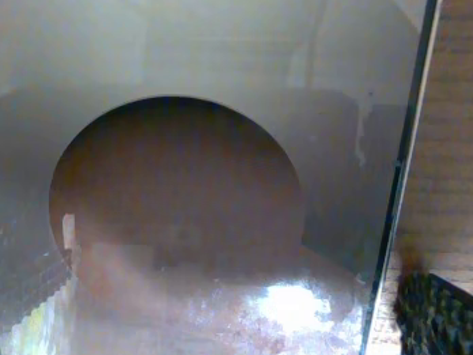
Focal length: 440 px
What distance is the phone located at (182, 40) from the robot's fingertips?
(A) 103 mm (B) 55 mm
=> (B) 55 mm
